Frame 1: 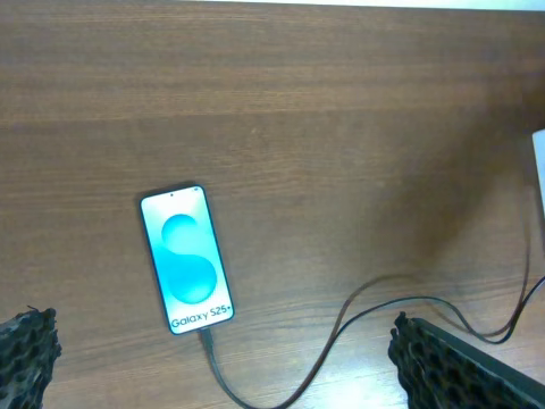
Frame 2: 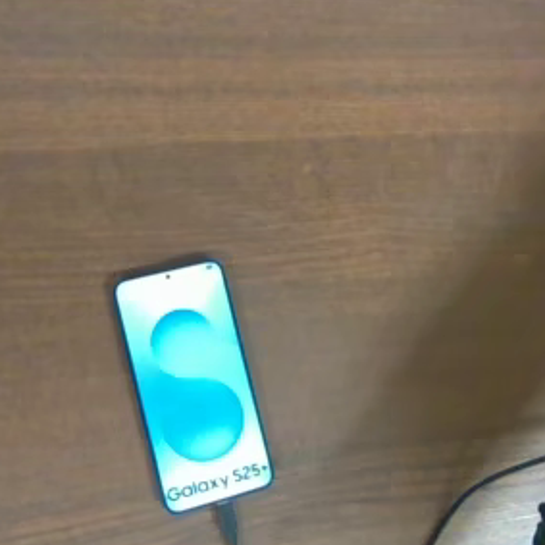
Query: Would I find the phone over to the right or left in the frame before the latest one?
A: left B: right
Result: A
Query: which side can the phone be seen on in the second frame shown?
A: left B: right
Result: A
